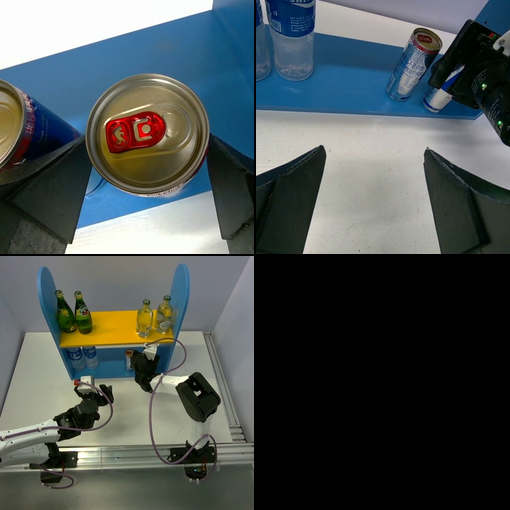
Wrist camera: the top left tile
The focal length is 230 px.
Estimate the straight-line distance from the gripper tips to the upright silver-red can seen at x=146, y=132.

approximately 3.7 cm

